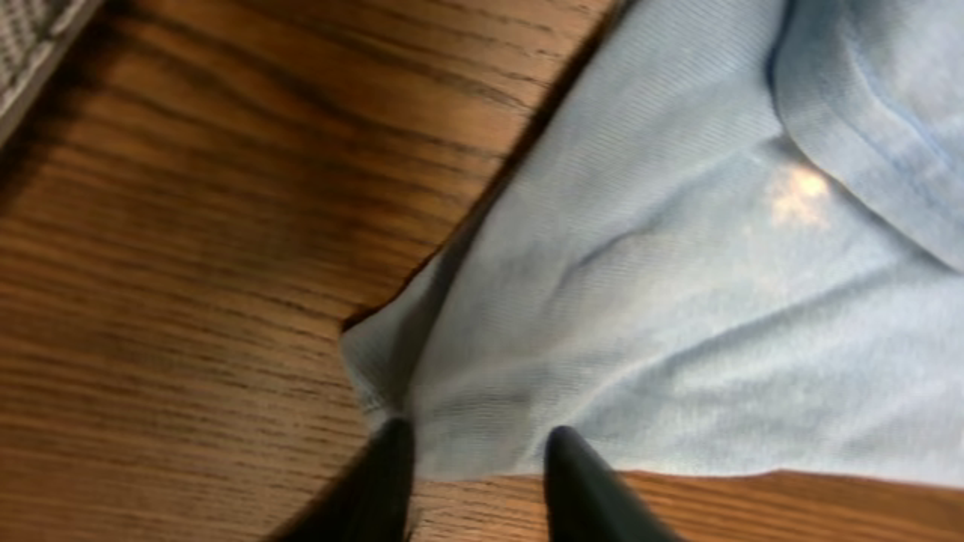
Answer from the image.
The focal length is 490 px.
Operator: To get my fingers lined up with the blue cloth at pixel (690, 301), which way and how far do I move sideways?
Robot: Right: 2.0 in.
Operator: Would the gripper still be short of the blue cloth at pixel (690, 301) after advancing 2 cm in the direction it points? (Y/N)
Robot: Y.
